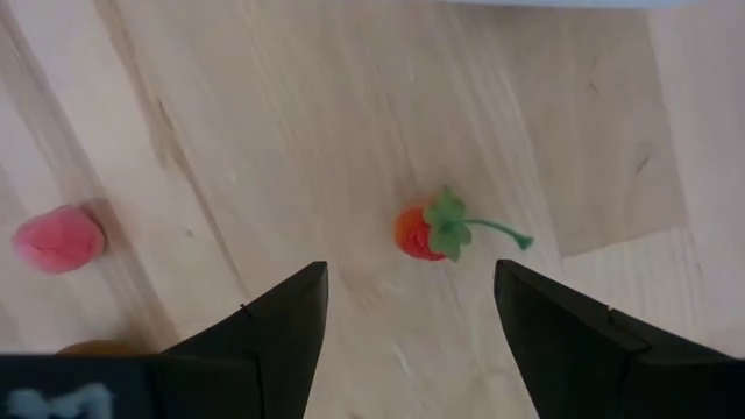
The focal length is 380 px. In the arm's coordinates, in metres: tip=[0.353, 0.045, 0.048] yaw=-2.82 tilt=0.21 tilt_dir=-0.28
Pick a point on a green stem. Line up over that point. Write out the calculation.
Green stem: at (492, 225)
Spot straight below the gripper: (419, 236)
Gap right in the picture ~ 0.029 m
Gap up in the picture ~ 0.001 m
Picture right, in the arm's axes = (cos(yaw), sin(yaw)) = (cos(-2.82), sin(-2.82)) = (-0.949, -0.316)
Picture up, in the arm's axes = (-sin(yaw), cos(yaw)) = (0.316, -0.949)
Move = gap right * picture right + gap up * picture up = 0.029 * (-0.949, -0.316) + 0.001 * (0.316, -0.949) = (-0.027, -0.010) m
New position = tip + move = (0.353, 0.045) + (-0.027, -0.010) = (0.326, 0.035) m
Length of the move = sqrt((-0.027)**2 + (-0.010)**2) = 0.029 m
Lined up to begin with (within 0.02 m)? 0.029 >= 0.02, so no
